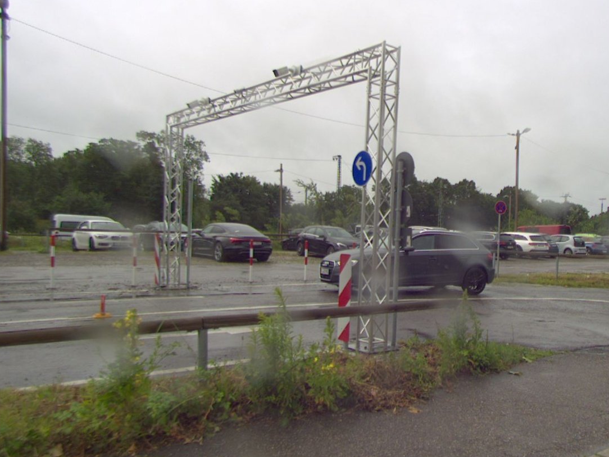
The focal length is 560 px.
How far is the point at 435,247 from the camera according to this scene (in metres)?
12.5

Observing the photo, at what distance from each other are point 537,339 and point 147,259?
1666cm

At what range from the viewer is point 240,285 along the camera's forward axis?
1312 centimetres

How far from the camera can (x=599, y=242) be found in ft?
116

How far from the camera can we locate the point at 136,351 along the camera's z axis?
6442mm

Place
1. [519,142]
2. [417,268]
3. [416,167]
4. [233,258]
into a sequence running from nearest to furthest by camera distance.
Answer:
[416,167] → [417,268] → [233,258] → [519,142]

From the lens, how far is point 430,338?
6.88 metres

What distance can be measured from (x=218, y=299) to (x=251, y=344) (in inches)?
148

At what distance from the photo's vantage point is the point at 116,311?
29.1ft

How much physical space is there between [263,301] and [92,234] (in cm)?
1575

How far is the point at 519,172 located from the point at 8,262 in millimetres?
30921

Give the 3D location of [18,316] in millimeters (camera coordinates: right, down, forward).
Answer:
(-3853, 1175, 8293)

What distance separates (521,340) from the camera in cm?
749

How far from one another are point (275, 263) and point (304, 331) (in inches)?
528

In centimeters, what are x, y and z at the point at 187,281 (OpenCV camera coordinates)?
(-257, 115, 1308)

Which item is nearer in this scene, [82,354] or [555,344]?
[82,354]

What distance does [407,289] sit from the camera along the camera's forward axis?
1307 cm

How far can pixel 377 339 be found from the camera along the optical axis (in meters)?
6.78

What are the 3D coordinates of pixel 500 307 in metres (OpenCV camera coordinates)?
(4.02, 1.55, 10.93)

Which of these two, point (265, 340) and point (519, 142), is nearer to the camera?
point (265, 340)

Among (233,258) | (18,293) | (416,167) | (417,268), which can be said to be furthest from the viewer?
(233,258)

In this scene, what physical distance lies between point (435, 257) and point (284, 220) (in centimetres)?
3537

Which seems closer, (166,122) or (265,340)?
(265,340)
